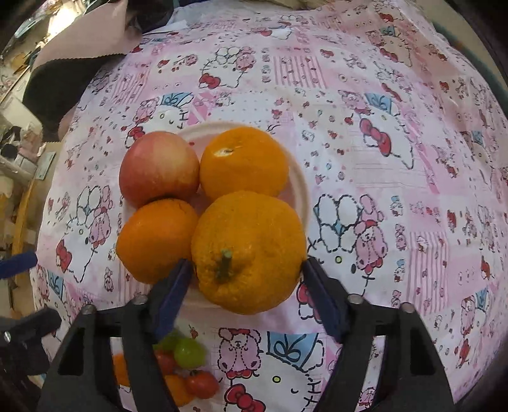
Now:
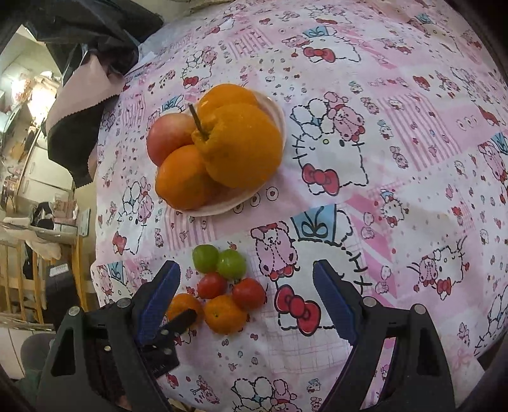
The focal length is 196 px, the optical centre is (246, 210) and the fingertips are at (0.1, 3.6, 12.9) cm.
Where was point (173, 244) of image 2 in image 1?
[125, 297]
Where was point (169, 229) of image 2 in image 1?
[123, 278]
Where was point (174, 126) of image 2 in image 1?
[166, 167]
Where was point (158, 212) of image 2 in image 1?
[113, 247]
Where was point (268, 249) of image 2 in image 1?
[232, 350]
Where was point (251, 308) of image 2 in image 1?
[201, 398]
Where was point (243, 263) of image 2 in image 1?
[203, 358]
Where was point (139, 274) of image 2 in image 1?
[80, 305]
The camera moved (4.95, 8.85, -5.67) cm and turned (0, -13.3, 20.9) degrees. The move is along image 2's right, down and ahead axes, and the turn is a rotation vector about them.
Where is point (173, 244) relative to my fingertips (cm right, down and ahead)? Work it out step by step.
Same point in image 1: (125, 297)
Lens distortion: too large to triangulate
Depth by eye ≈ 25.6 cm
Right of the camera ≈ -10.0 cm
Down from the camera ≈ 4.7 cm
Offset = (right, down, depth) − fingertips = (-10.0, 4.7, 25.6) − (0.1, 3.6, 12.9) = (-10.1, 1.1, 12.7) cm
Between the fingers? no
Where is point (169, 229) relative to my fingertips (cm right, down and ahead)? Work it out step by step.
Same point in image 1: (123, 278)
Lens distortion: too large to triangulate
Depth by eye ≈ 26.2 cm
Right of the camera ≈ -10.8 cm
Down from the camera ≈ 2.6 cm
Offset = (right, down, depth) − fingertips = (-10.8, 2.6, 26.2) − (0.1, 3.6, 12.9) = (-10.9, -1.0, 13.3) cm
Between the fingers? no
